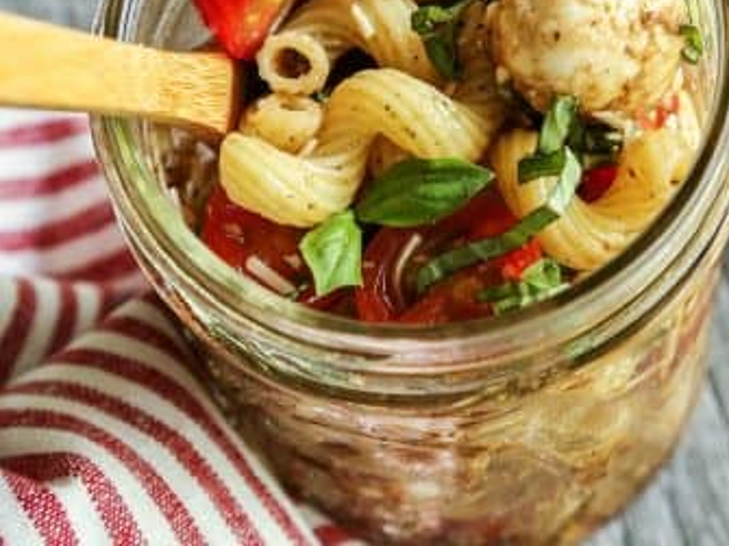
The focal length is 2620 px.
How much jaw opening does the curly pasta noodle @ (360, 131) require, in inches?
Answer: Roughly 0.5 inches.
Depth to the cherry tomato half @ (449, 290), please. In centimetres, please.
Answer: Roughly 32.7 centimetres.
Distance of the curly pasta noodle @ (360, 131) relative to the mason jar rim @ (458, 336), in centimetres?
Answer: Roughly 3.4 centimetres.
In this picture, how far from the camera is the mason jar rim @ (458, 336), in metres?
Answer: Roughly 0.312 metres.
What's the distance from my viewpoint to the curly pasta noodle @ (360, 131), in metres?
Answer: Roughly 0.332 metres.
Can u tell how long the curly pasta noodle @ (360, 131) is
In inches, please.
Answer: Roughly 1.4 inches.
